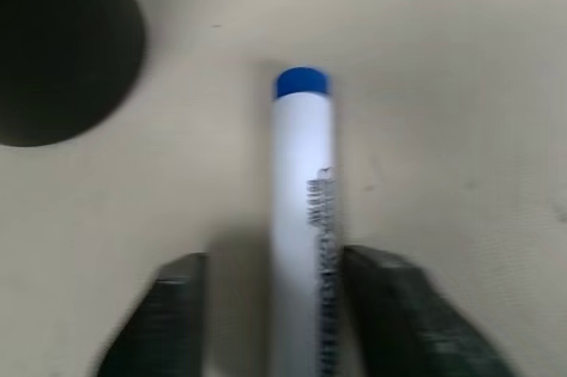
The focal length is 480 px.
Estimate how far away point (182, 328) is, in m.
0.074
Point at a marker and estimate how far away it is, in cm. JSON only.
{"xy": [305, 334], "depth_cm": 9.7}
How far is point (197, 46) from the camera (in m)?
0.131
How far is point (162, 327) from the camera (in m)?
0.074
